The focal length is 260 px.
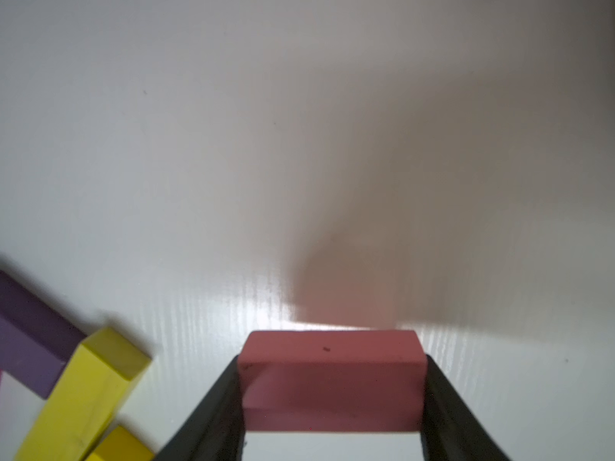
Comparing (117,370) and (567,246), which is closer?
(567,246)

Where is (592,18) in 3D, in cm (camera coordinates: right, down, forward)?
(9.6, -6.7, 8.0)

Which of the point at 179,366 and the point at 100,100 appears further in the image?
the point at 179,366

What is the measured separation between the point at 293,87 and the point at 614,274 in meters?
0.147

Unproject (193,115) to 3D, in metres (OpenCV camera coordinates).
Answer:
(-0.045, -0.043, 0.107)

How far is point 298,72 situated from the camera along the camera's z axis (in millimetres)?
99

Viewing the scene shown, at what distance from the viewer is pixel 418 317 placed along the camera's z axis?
11.1 cm

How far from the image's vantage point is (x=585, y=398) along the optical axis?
108mm

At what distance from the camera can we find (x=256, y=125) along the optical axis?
105 millimetres

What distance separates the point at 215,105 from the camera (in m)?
0.105

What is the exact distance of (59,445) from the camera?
0.145 meters

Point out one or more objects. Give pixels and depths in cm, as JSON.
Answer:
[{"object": "pink block", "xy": [331, 382], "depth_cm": 8.4}]

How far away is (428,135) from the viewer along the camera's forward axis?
0.097m

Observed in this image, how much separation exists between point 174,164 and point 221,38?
50 mm

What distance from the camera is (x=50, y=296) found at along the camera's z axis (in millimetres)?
135

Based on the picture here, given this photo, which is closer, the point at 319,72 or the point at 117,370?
the point at 319,72

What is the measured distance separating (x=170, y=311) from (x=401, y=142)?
4.94 inches

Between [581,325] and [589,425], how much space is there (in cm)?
4.8
